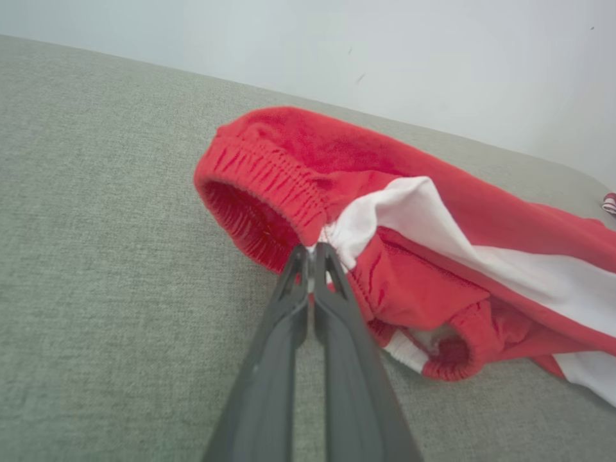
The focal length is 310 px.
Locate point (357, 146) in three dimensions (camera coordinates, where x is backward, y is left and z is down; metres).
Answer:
(-0.134, -0.022, -0.036)

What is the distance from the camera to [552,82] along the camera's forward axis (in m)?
0.616

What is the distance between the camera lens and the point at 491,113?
0.643 metres

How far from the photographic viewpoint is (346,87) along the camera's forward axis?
0.566m

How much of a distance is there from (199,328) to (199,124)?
0.174 metres

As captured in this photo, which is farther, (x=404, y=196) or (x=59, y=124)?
(x=59, y=124)

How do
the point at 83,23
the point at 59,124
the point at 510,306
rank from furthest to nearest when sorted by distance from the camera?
the point at 83,23
the point at 59,124
the point at 510,306

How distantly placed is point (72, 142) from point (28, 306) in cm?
11.5

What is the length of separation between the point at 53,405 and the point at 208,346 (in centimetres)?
5.6

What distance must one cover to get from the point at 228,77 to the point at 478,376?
53.7 cm

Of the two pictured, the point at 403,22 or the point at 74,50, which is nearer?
the point at 74,50

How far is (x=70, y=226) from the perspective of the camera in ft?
0.488

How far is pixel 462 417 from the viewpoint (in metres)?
0.148

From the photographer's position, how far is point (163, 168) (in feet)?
0.644

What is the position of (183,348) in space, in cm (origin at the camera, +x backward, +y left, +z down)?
(-12.8, 5.2, 4.9)

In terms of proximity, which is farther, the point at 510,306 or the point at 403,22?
the point at 403,22

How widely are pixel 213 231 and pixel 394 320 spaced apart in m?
0.105

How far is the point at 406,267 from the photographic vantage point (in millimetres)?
141

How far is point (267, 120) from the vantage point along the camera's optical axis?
12.4 centimetres

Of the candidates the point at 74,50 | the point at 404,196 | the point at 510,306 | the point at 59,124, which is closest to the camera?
the point at 404,196

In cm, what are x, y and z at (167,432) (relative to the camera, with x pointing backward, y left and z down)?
(-10.8, 5.1, 7.3)

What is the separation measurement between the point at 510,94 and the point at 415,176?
65.0 cm

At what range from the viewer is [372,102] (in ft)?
1.944
